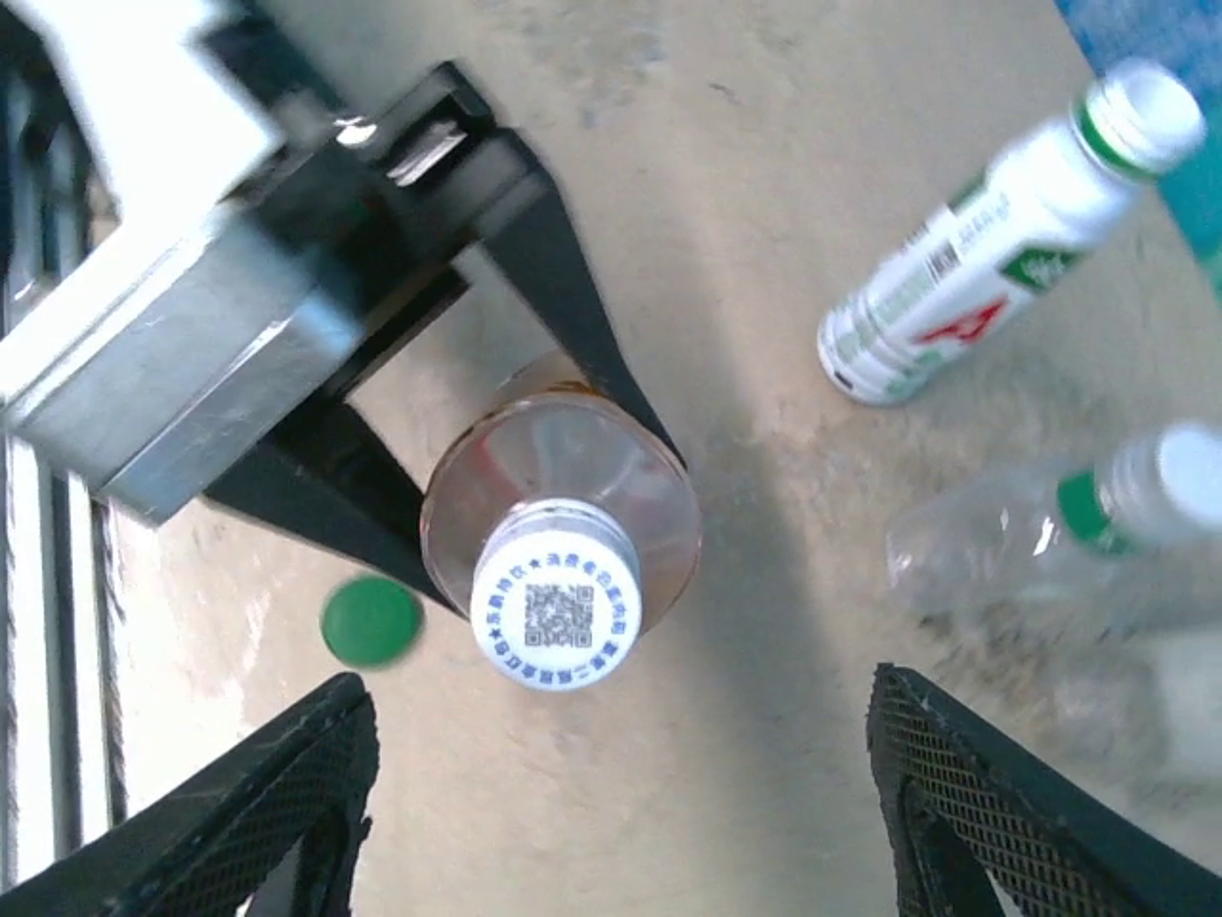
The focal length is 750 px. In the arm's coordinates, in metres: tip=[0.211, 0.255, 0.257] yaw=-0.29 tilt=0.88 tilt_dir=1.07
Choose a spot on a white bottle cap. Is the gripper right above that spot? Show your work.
White bottle cap: pixel (558, 572)
Spot straight below the gripper: (483, 734)
Error right in the image ≈ -0.005 m (as if seen from straight overhead; perspective puts the point's pixel right of the landing spot)
Error up in the image ≈ 0.023 m
Image right, in the arm's axes = (cos(yaw), sin(yaw)) = (cos(-0.29), sin(-0.29)) = (0.958, -0.286)
Image up, in the arm's axes = (-sin(yaw), cos(yaw)) = (0.286, 0.958)
Move = error right × image right + error up × image up = -0.005 × (0.958, -0.286) + 0.023 × (0.286, 0.958) = (0.002, 0.023) m
Goal = tip + move = (0.211, 0.255) + (0.002, 0.023) = (0.213, 0.278) m
Distance to move = √(0.002² + 0.023²) = 0.023 m
Lined up (within 0.02 m)? 0.023 ≥ 0.02, so no
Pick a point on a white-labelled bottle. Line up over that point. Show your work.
White-labelled bottle: pixel (1051, 199)
Spot straight below the gripper: (483, 734)
Error right in the image ≈ 0.192 m
Error up in the image ≈ 0.191 m
Image right, in the arm's axes = (cos(yaw), sin(yaw)) = (cos(-0.29), sin(-0.29)) = (0.958, -0.286)
Image up, in the arm's axes = (-sin(yaw), cos(yaw)) = (0.286, 0.958)
Move = error right × image right + error up × image up = 0.192 × (0.958, -0.286) + 0.191 × (0.286, 0.958) = (0.239, 0.128) m
Goal = tip + move = (0.211, 0.255) + (0.239, 0.128) = (0.450, 0.383) m
Distance to move = √(0.239² + 0.128²) = 0.271 m
Lined up before moving (within 0.02 m)? 0.271 ≥ 0.02, so no
